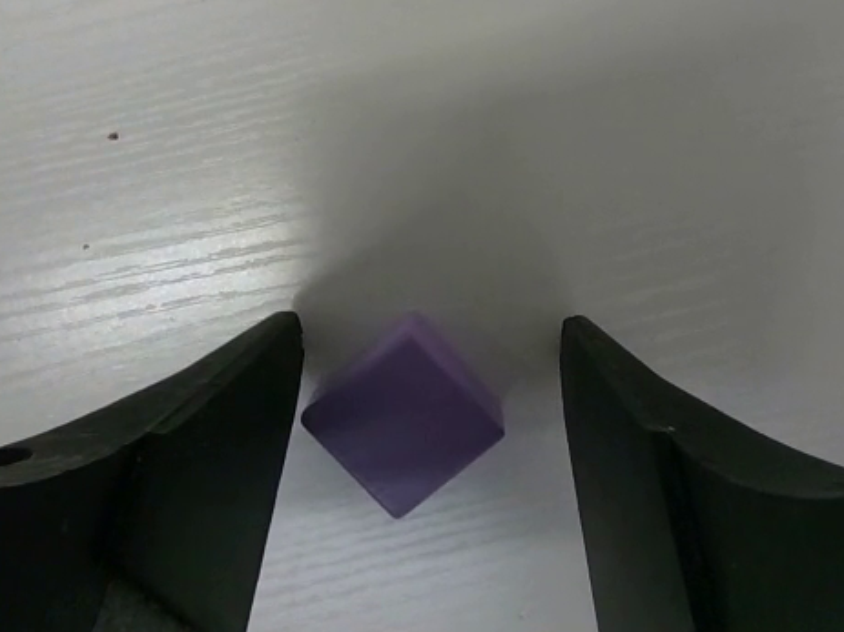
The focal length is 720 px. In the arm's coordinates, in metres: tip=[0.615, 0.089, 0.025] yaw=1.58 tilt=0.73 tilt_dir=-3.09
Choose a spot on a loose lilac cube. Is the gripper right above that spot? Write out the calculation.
Loose lilac cube: pixel (403, 414)
Where the gripper would land: (427, 330)
Gap right in the picture ≈ -0.003 m
Gap up in the picture ≈ -0.013 m
Picture right, in the arm's axes = (cos(yaw), sin(yaw)) = (cos(1.58), sin(1.58)) = (-0.009, 1.000)
Picture up, in the arm's axes = (-sin(yaw), cos(yaw)) = (-1.000, -0.009)
Move = gap right × picture right + gap up × picture up = -0.003 × (-0.009, 1.000) + (-0.013) × (-1.000, -0.009) = (0.013, -0.003) m
New position = tip + move = (0.615, 0.089) + (0.013, -0.003) = (0.628, 0.086) m
Length of the move = √(0.013² + (-0.003)²) = 0.013 m
Lined up (within 0.02 m)? 0.013 < 0.02, so yes
